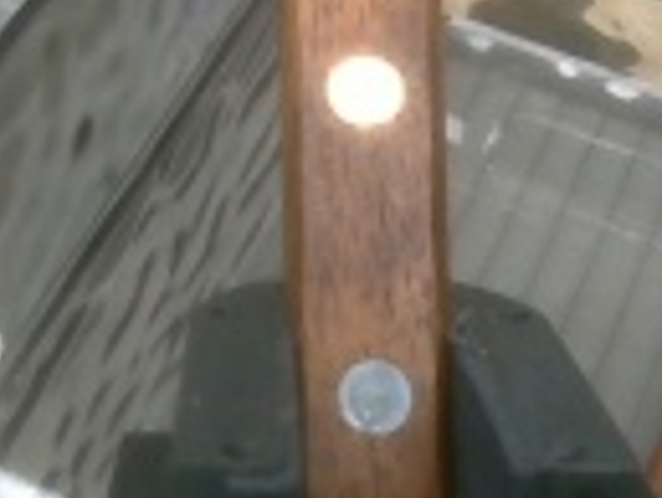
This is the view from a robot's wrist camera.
Question: What's farther from the viewpoint: point x=638, y=331 or point x=454, y=53? Use a full sentence.
Answer: Between point x=638, y=331 and point x=454, y=53, the greater distance from the camera belongs to point x=454, y=53.

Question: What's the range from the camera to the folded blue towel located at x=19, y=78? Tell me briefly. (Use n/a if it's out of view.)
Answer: n/a

Question: Is point x=100, y=48 nearer the camera than point x=551, y=259 is? Reply YES or NO.
Answer: YES

